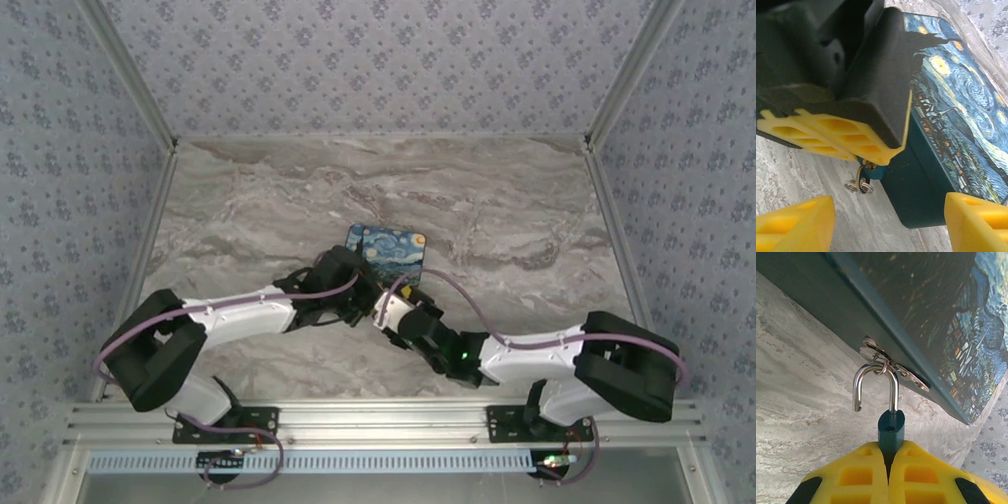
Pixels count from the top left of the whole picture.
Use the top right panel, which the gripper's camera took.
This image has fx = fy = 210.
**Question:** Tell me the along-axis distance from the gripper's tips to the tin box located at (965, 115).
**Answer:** 78 mm

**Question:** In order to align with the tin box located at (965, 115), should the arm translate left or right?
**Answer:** Right

